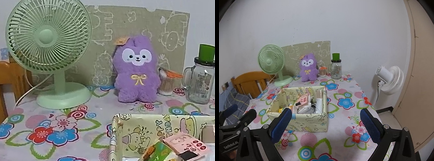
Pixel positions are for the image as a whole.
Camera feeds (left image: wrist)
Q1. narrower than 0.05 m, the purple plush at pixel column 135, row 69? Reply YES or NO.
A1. NO

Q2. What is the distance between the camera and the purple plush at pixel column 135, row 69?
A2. 58.1 cm

